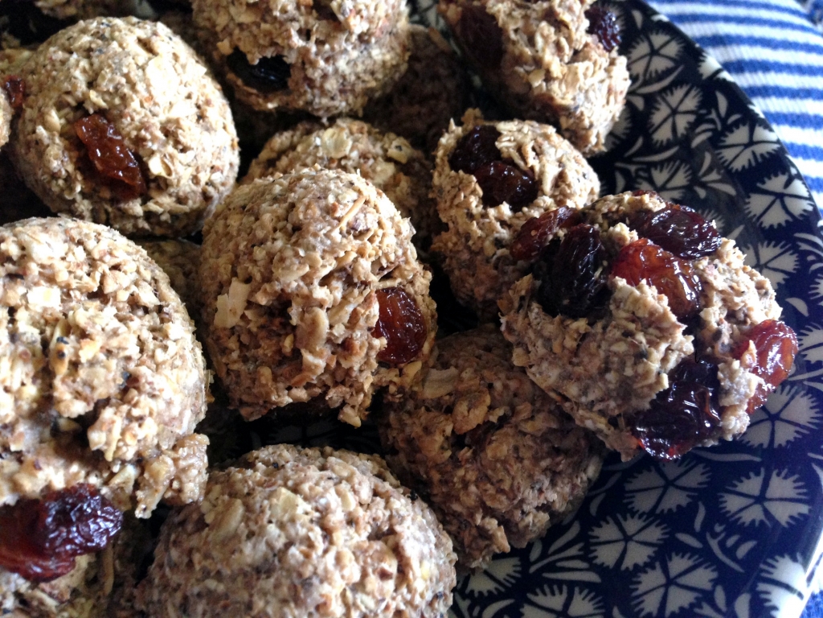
distance from camera to the raisin at pixel (575, 274) - 147 mm
lens-to-no-bake cookie ball at pixel (646, 324) distance - 143 mm
gripper opening for the raisin at pixel (575, 274) - 9 mm
the no-bake cookie ball at pixel (646, 324) measured width - 41 mm
